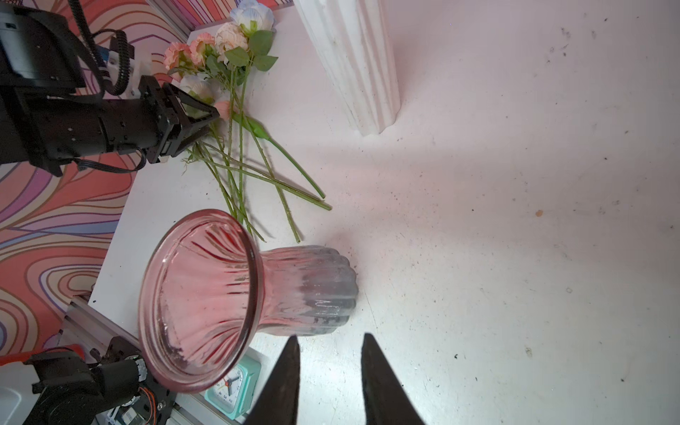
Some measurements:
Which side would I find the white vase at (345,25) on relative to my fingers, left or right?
Right, I think.
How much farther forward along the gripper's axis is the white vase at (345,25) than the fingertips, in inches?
Approximately 7.9 inches.
